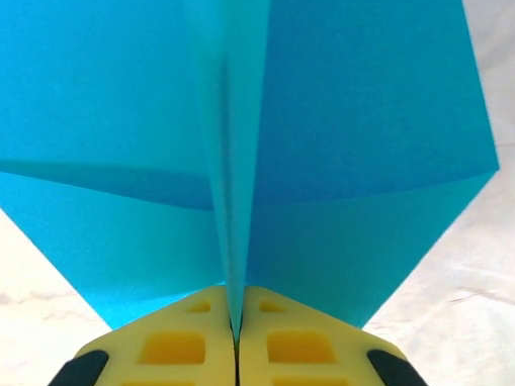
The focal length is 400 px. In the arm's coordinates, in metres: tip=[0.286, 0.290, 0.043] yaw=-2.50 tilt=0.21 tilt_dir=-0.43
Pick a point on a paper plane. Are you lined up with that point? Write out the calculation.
Paper plane: at (113, 116)
Going straight down, the gripper lands at: (246, 243)
Error right in the image ~ -0.028 m
Error up in the image ~ 0.044 m
Image right, in the arm's axes = (cos(yaw), sin(yaw)) = (cos(-2.50), sin(-2.50)) = (-0.801, -0.598)
Image up, in the arm's axes = (-sin(yaw), cos(yaw)) = (0.598, -0.801)
Move = error right * image right + error up * image up = -0.028 * (-0.801, -0.598) + 0.044 * (0.598, -0.801) = (0.049, -0.018) m
New position = tip + move = (0.286, 0.290) + (0.049, -0.018) = (0.335, 0.272) m
Length of the move = sqrt(0.049**2 + (-0.018)**2) = 0.052 m
Lined up (within 0.02 m)? 0.052 >= 0.02, so no
